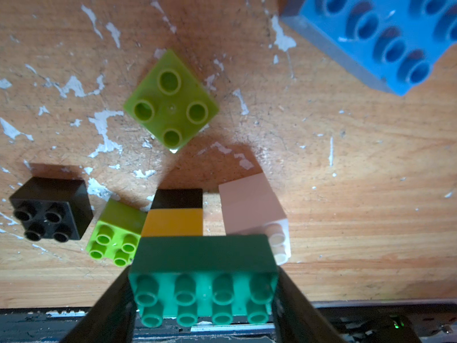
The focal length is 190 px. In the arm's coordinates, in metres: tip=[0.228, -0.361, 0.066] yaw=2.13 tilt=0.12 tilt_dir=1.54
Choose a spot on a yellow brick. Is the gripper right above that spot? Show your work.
Yellow brick: pixel (167, 222)
Spot straight below the gripper: (201, 274)
Offset right in the picture ≈ -0.017 m
Offset up in the picture ≈ 0.013 m
Picture right, in the arm's axes = (cos(yaw), sin(yaw)) = (cos(2.13), sin(2.13)) = (-0.531, 0.848)
Picture up, in the arm's axes = (-sin(yaw), cos(yaw)) = (-0.848, -0.531)
Move = offset right × picture right + offset up × picture up = -0.017 × (-0.531, 0.848) + 0.013 × (-0.848, -0.531) = (-0.002, -0.021) m
Target = tip + move = (0.228, -0.361) + (-0.002, -0.021) = (0.226, -0.382) m
Distance to move = √((-0.002)² + (-0.021)²) = 0.021 m
Lined up (within 0.02 m)? 0.021 ≥ 0.02, so no
